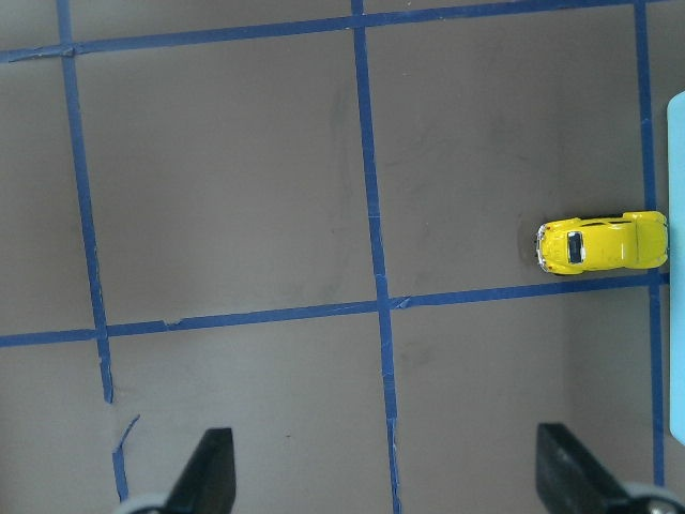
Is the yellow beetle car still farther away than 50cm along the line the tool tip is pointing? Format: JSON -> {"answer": false}
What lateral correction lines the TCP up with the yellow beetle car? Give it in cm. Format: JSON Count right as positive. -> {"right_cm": 16.9}
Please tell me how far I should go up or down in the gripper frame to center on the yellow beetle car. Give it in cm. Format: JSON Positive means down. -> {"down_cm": -4.4}
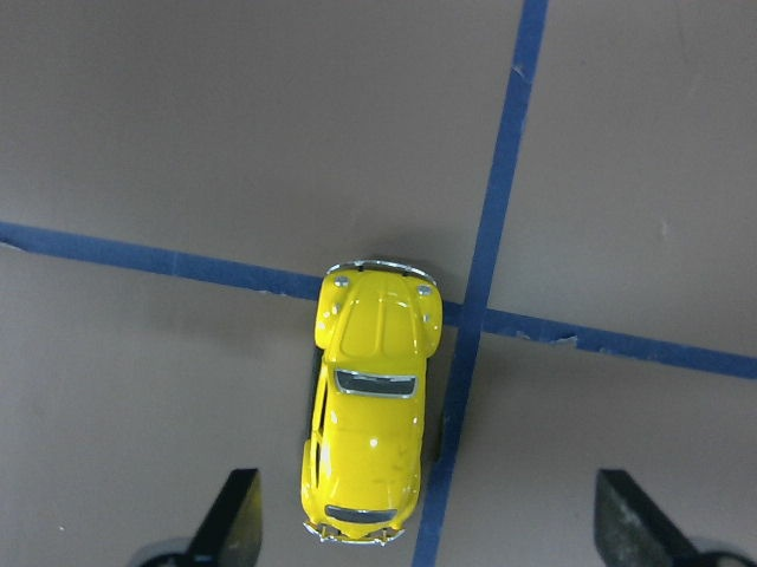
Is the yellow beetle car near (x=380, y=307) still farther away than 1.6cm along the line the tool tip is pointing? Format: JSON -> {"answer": true}
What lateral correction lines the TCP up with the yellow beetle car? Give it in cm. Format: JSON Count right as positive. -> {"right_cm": -1.3}
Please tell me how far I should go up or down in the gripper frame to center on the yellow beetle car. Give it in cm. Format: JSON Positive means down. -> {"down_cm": -4.6}
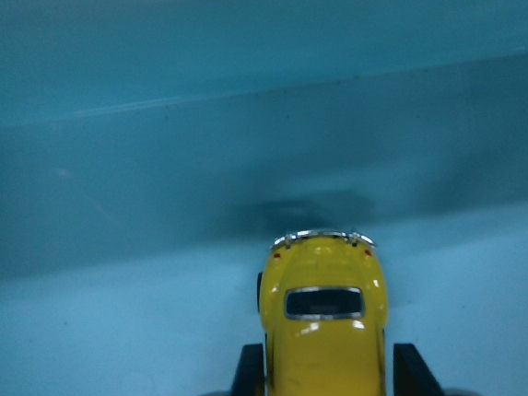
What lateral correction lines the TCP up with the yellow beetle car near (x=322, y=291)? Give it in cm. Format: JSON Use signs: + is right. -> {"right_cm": -0.4}
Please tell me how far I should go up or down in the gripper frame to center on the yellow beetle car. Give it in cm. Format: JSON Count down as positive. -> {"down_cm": -3.5}
